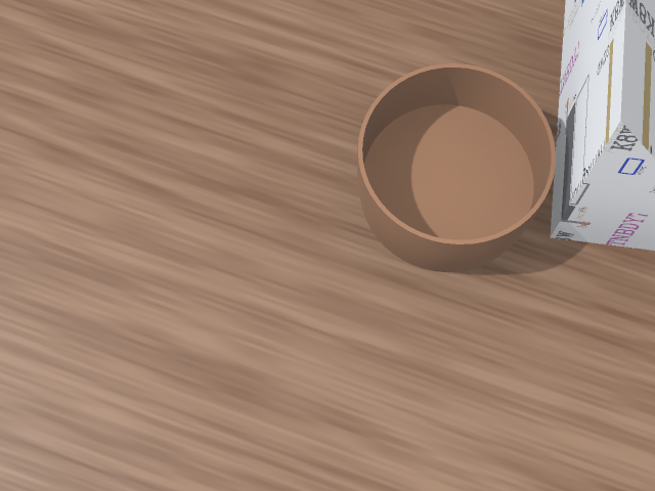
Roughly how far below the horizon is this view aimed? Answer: 71 deg
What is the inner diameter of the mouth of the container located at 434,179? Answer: 4.4 cm
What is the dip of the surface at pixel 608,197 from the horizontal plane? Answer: 90 deg
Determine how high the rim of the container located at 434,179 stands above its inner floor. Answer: 1.8 cm
